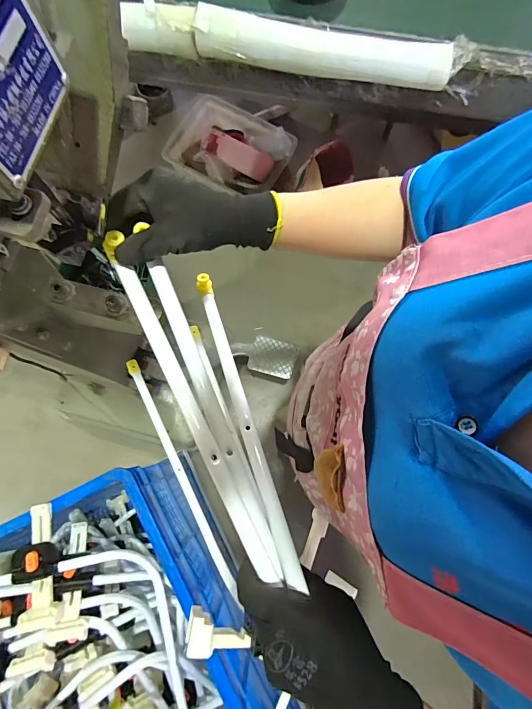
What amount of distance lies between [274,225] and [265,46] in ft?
1.902

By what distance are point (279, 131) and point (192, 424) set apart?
1556mm

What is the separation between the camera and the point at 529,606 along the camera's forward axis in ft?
0.533

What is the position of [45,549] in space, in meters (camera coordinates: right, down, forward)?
(-0.391, 0.347, 0.656)

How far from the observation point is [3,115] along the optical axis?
0.542 ft

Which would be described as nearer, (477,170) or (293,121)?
(477,170)

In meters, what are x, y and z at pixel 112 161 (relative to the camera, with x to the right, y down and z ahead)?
(-0.110, -0.138, 0.264)

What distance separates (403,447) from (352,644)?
17.9 cm

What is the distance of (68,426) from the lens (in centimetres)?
139.2

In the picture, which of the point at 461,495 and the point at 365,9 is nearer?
the point at 461,495

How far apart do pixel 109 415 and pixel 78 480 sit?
12.19 inches

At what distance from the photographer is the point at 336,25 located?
715mm

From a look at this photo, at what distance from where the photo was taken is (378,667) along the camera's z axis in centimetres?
27.3

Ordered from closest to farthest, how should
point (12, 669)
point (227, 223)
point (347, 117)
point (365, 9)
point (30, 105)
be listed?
point (30, 105) < point (227, 223) < point (12, 669) < point (365, 9) < point (347, 117)

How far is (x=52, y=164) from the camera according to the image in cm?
27.0

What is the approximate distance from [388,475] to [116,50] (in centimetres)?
30.3

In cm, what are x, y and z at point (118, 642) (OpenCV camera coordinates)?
(-28.5, 55.8, 71.5)

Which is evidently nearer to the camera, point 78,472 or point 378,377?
point 378,377

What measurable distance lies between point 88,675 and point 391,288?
0.865 meters

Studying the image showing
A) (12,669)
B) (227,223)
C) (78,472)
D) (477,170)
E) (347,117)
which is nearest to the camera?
(477,170)

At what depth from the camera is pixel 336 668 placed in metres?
0.263

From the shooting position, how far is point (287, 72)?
73.9cm

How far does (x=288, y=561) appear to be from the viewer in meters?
0.326
